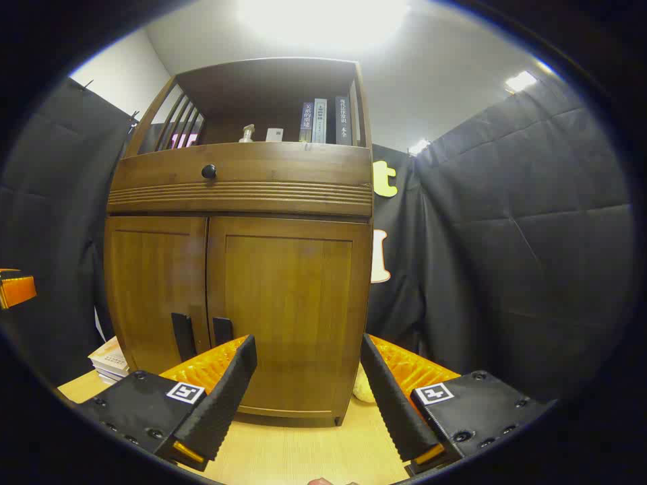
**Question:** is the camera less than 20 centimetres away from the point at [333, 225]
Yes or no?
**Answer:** No.

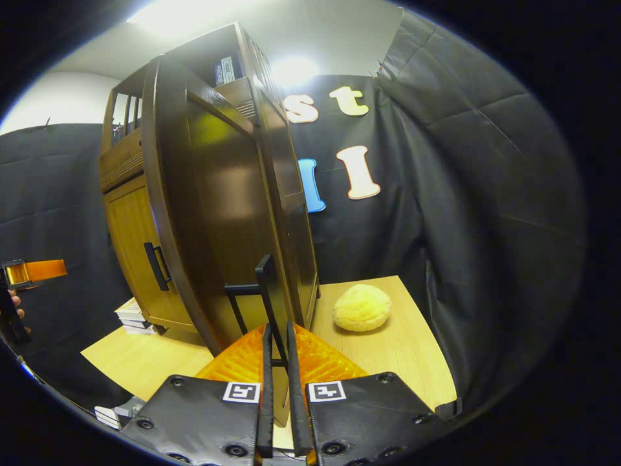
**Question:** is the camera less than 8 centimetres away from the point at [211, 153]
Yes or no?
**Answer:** No.

